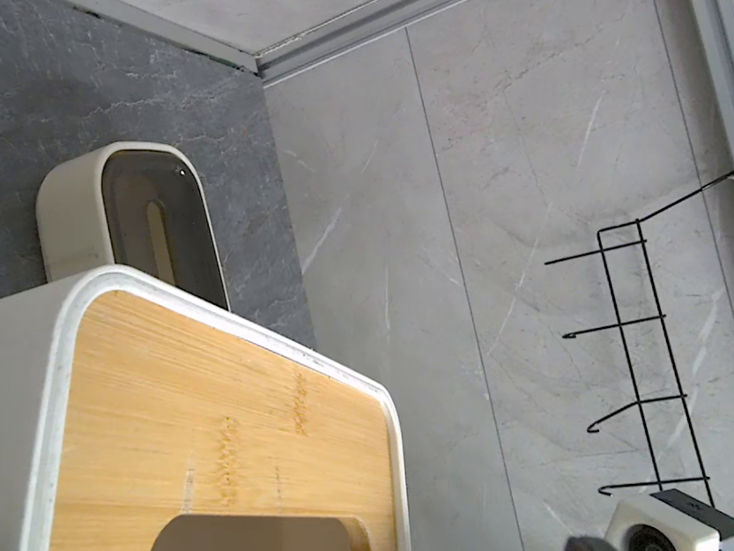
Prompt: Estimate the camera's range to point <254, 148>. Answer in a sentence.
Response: The depth of point <254, 148> is 0.686 m.

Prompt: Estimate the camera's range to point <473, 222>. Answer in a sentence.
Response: The depth of point <473, 222> is 0.733 m.

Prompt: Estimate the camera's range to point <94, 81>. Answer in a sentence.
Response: The depth of point <94, 81> is 0.459 m.

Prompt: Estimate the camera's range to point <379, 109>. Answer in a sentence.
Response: The depth of point <379, 109> is 0.759 m.

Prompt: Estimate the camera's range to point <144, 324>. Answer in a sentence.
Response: The depth of point <144, 324> is 0.126 m.

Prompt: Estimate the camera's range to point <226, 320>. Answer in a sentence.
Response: The depth of point <226, 320> is 0.155 m.

